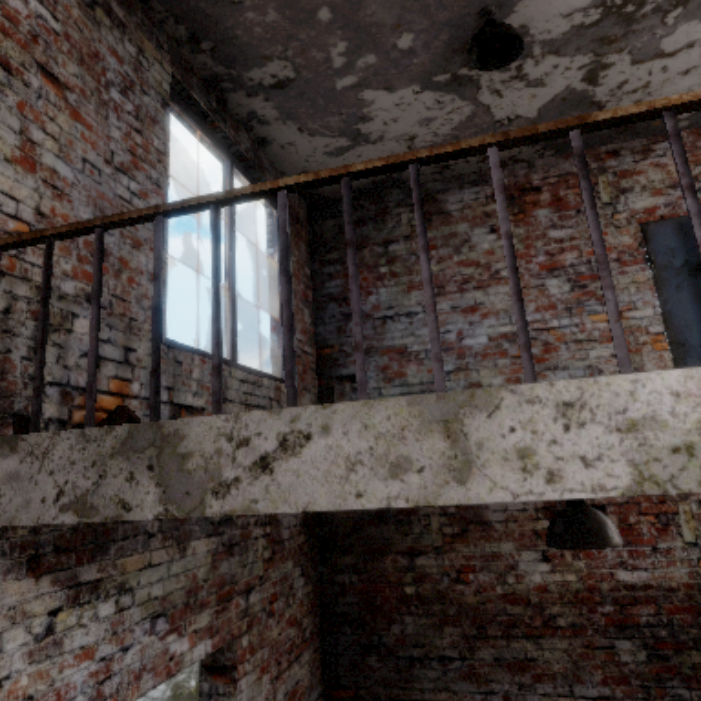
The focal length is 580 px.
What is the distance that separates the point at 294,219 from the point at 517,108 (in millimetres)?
2788

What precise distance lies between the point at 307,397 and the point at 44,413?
13.1ft

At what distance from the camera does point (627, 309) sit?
20.8 ft

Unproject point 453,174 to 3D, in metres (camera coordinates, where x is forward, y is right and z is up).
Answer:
(7.04, 1.26, 2.18)

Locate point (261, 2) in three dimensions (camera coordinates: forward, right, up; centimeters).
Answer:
(412, -67, 261)

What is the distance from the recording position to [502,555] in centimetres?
598

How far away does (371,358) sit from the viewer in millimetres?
6957

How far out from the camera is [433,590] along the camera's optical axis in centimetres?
609

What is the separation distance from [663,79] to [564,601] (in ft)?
16.5

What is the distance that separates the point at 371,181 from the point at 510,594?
4713 millimetres

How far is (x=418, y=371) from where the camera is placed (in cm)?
679

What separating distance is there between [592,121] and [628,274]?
5.12 metres

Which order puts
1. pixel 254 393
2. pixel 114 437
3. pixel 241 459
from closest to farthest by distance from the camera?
pixel 241 459 → pixel 114 437 → pixel 254 393

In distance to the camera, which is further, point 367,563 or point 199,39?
point 367,563

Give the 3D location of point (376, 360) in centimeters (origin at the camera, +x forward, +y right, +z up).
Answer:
(694, 30, -9)

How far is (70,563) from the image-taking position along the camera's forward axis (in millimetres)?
2904

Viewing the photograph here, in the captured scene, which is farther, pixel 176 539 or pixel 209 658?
pixel 209 658

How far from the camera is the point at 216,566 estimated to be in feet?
14.1

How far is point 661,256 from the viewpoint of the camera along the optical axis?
248 inches

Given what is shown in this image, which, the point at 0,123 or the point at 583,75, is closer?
the point at 0,123

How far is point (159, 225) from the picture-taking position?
2.16 meters

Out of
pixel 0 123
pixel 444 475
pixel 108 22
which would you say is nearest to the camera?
pixel 444 475

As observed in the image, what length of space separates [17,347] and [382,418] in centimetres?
191
